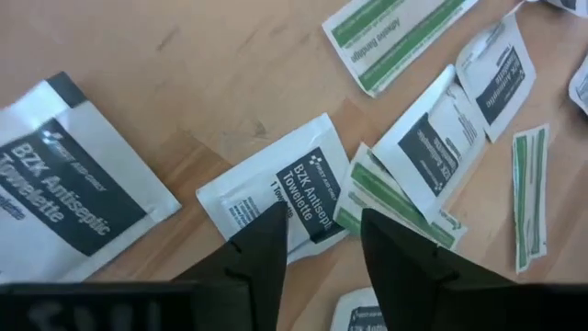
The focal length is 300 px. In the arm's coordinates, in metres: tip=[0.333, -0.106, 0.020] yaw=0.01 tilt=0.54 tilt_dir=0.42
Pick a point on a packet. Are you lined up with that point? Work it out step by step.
Packet: pixel (279, 184)
Going straight down, the gripper lands at: (311, 213)
Offset right in the image ≈ -0.013 m
Offset up in the image ≈ 0.013 m
Image right, in the arm's axes = (cos(yaw), sin(yaw)) = (cos(0.01), sin(0.01)) = (1.000, 0.010)
Image up, in the arm's axes = (-sin(yaw), cos(yaw)) = (-0.010, 1.000)
Move = offset right × image right + offset up × image up = -0.013 × (1.000, 0.010) + 0.013 × (-0.010, 1.000) = (-0.013, 0.013) m
Goal = tip + move = (0.333, -0.106) + (-0.013, 0.013) = (0.320, -0.093) m
Length of the move = √((-0.013)² + 0.013²) = 0.018 m
Lined up (within 0.02 m)? 0.018 < 0.02, so yes
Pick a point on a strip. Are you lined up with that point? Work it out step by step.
Strip: pixel (386, 33)
Going straight down, the gripper lands at: (311, 213)
Offset right in the image ≈ 0.032 m
Offset up in the image ≈ 0.071 m
Image right, in the arm's axes = (cos(yaw), sin(yaw)) = (cos(0.01), sin(0.01)) = (1.000, 0.010)
Image up, in the arm's axes = (-sin(yaw), cos(yaw)) = (-0.010, 1.000)
Move = offset right × image right + offset up × image up = 0.032 × (1.000, 0.010) + 0.071 × (-0.010, 1.000) = (0.031, 0.071) m
Goal = tip + move = (0.333, -0.106) + (0.031, 0.071) = (0.364, -0.035) m
Length of the move = √(0.031² + 0.071²) = 0.077 m
Lined up (within 0.02 m)? 0.077 ≥ 0.02, so no
